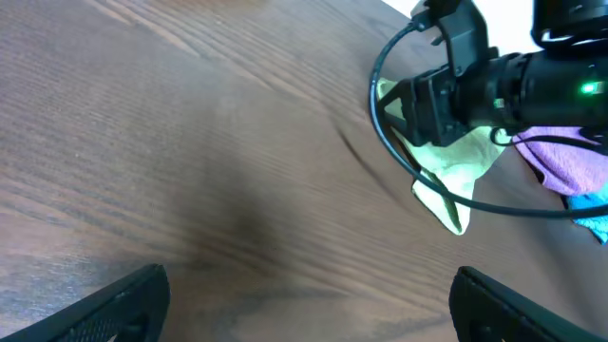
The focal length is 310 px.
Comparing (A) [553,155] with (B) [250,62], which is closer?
(B) [250,62]

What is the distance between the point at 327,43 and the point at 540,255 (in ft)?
1.299

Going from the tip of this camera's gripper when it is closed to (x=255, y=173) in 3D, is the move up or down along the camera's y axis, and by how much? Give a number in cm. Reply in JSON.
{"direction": "up", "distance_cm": 3.2}

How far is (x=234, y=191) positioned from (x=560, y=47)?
0.251 meters

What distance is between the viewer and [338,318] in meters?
0.229

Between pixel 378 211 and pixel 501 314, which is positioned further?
pixel 378 211

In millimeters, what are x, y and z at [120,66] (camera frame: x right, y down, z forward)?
(-147, -83, 241)

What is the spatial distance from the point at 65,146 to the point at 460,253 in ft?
1.187

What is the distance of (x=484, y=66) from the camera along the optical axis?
24.8 centimetres

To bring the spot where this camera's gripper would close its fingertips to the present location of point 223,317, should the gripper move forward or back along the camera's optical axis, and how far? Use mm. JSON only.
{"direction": "forward", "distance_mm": 98}

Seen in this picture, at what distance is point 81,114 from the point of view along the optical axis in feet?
0.688

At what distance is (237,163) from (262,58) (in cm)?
13.7

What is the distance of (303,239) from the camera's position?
0.247 metres

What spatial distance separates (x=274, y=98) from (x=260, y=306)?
0.191 m

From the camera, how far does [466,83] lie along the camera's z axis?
0.258 metres

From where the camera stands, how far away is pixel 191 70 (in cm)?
27.4

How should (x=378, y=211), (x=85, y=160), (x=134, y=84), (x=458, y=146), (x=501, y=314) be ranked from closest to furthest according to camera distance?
(x=501, y=314) → (x=85, y=160) → (x=134, y=84) → (x=378, y=211) → (x=458, y=146)

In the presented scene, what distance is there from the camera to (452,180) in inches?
14.70

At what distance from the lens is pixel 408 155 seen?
368mm

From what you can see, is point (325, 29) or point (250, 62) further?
point (325, 29)

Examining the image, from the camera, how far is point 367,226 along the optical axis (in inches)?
11.23

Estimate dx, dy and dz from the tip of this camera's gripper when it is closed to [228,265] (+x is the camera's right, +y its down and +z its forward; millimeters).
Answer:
(-52, 30, 115)

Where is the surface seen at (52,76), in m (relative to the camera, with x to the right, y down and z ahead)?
(-0.177, -0.066, 0.212)

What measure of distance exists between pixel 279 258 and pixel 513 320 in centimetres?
17.8

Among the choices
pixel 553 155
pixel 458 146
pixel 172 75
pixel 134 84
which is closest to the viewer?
pixel 134 84

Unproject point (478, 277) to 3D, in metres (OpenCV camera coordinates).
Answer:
(0.046, 0.029, 0.083)

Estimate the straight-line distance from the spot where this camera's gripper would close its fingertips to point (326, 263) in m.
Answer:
0.157
